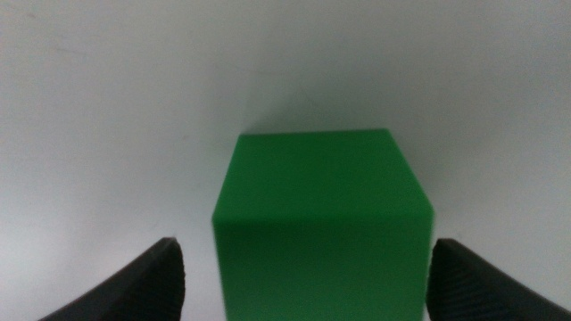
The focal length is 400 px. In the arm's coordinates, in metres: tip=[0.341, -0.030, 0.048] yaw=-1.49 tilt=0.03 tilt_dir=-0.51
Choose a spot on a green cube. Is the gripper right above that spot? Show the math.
Green cube: at (320, 223)
Where the gripper would land: (304, 270)
Error right in the picture ~ 0.003 m
Error up in the picture ~ 0.026 m
Picture right, in the arm's axes = (cos(yaw), sin(yaw)) = (cos(-1.49), sin(-1.49)) = (0.081, -0.997)
Picture up, in the arm's axes = (-sin(yaw), cos(yaw)) = (0.997, 0.081)
Move = error right * picture right + error up * picture up = 0.003 * (0.081, -0.997) + 0.026 * (0.997, 0.081) = (0.026, -0.001) m
Target = tip + move = (0.341, -0.030) + (0.026, -0.001) = (0.367, -0.031) m
Length of the move = sqrt(0.026**2 + (-0.001)**2) = 0.026 m
Lined up (within 0.02 m)? 0.026 >= 0.02, so no
